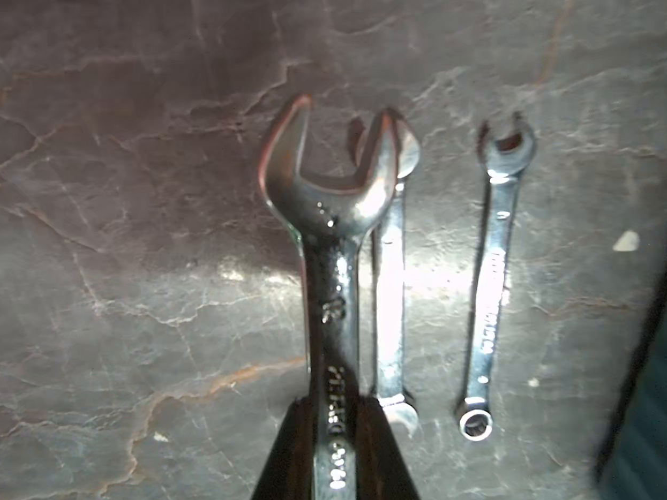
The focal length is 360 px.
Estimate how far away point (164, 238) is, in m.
0.120
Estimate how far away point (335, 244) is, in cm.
8.7
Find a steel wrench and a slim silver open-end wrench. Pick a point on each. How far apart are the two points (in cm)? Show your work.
Steel wrench: at (389, 233), depth ≈ 12.4 cm
Slim silver open-end wrench: at (504, 159), depth ≈ 11.7 cm
Difference in the image plane ≈ 4.3 cm
Depth difference = 12.4 - 11.7 = 0.7 cm
Distance = √(difference in the image plane² + depth difference²) = √(4.3² + 0.7²) = 4.4 cm
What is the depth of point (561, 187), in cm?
12.3
